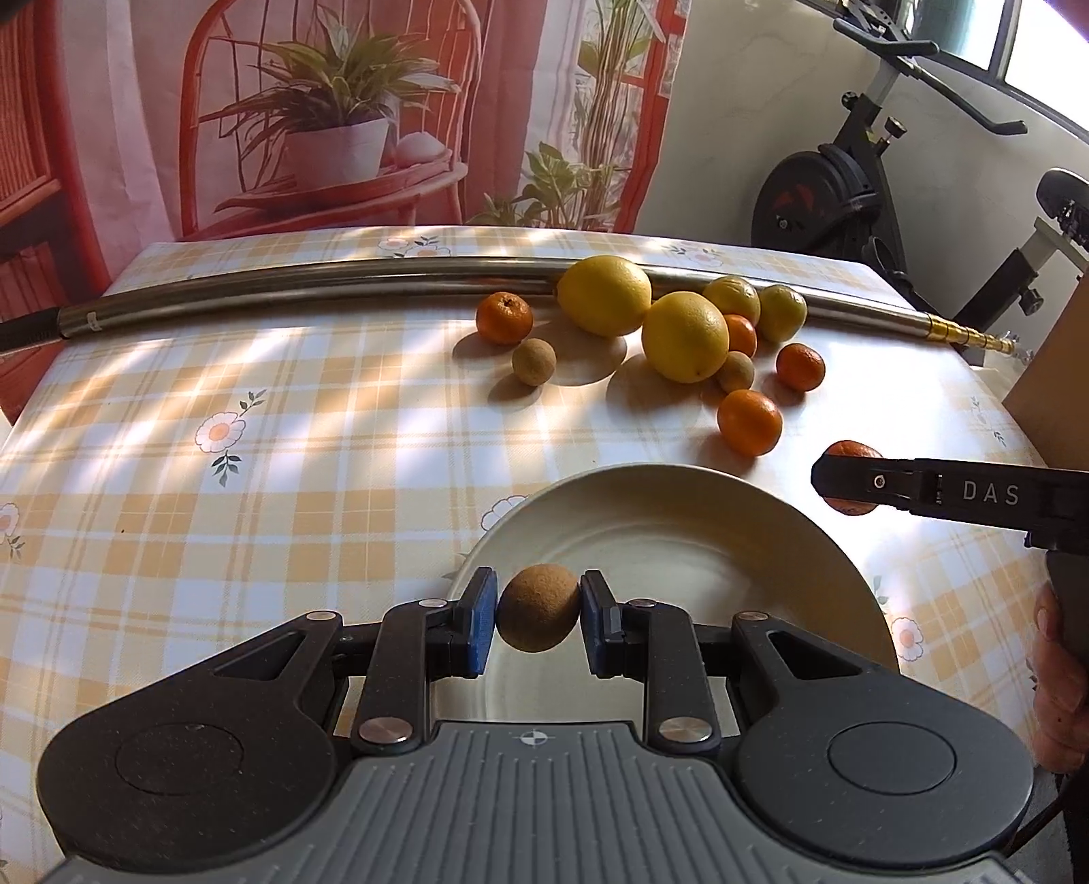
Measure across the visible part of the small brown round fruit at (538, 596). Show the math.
Actual span ~ 2.5 cm
Opposite edges: (538, 564), (538, 652)
Apparent span = 652 - 564 = 88 px
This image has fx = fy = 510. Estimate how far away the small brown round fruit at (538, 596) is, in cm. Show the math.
Distance = focal length * actual span / apparent span = 510 * 2.5 / 88 = 14.5 cm
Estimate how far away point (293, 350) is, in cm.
29.1
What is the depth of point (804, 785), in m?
0.046
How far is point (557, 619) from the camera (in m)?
0.133
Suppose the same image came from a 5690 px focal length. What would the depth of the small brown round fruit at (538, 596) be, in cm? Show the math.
Distance = focal length * actual span / apparent span = 5690 * 2.5 / 88 = 161.6 cm
